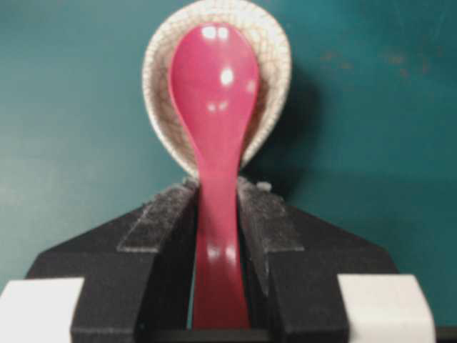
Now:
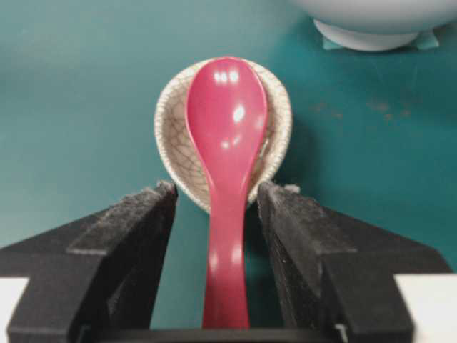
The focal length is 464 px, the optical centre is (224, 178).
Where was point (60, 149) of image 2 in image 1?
[49, 94]
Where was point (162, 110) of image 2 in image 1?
[151, 60]
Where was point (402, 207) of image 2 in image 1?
[405, 175]
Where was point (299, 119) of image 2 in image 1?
[302, 72]
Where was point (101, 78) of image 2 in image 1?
[94, 14]
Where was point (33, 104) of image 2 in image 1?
[22, 42]
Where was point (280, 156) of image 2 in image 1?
[274, 117]
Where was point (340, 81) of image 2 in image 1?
[354, 24]
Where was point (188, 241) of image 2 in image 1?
hidden
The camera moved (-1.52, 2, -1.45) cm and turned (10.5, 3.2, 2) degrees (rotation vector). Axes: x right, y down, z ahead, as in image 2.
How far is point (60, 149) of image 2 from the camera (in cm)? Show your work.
Match in image 1: (49, 94)
Lens distortion: small
With the camera's turn undone = (49, 94) rotated by (-10.5, -3.2, -2) degrees = (20, 186)
Parallax in x = 20 - 60 = -40 px
Pixels from centre = 20 - 224 = -204 px
Depth = (focal length × move right - pixels from centre × move ahead) / parallax = (464 × (-1.52) - (-204) × (-1.45)) / (-40) = (-705.28 - 295.8) / (-40) = -1001.08 / (-40) = 25.0 cm
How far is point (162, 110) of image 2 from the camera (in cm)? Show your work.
Match in image 1: (151, 60)
Lens distortion: small
With the camera's turn undone = (151, 60) rotated by (-10.5, -3.2, -2) degrees = (124, 150)
Parallax in y = 150 - 110 = 40 px
Pixels from centre = 150 - 178 = -28 px
Depth = (focal length × move down - pixels from centre × move ahead) / parallax = (464 × 2 - (-28) × (-1.45)) / 40 = (928 - 40.6) / 40 = 887.4 / 40 = 22.2 cm
